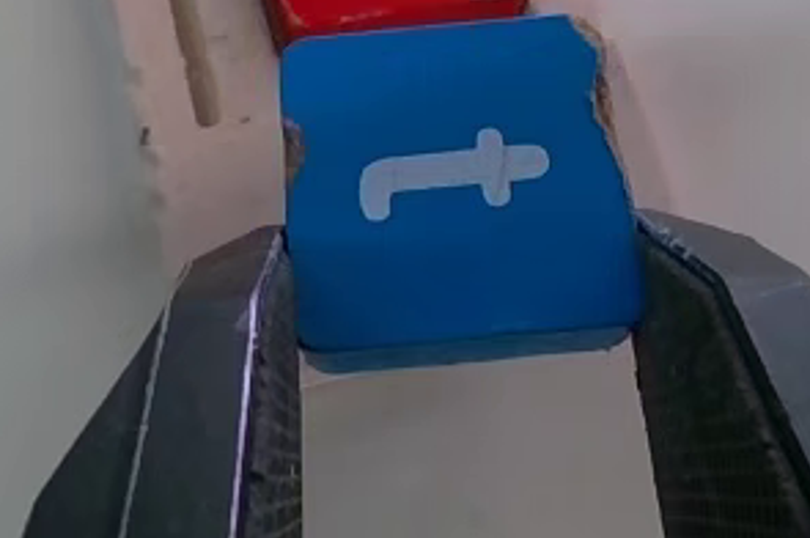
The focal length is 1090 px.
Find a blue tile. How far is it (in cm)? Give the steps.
Pixel: (457, 209)
Edge pixels: (287, 209), (621, 176)
Size in the image = sqrt((621 - 287)^2 + (209 - 176)^2) = 336 px
Physical size: about 3.0 cm
Depth = focal length * physical size / size in the image = 1090 * 3.0 / 336 = 9.7 cm
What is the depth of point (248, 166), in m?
0.124
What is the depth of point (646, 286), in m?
0.091
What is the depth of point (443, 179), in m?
0.099
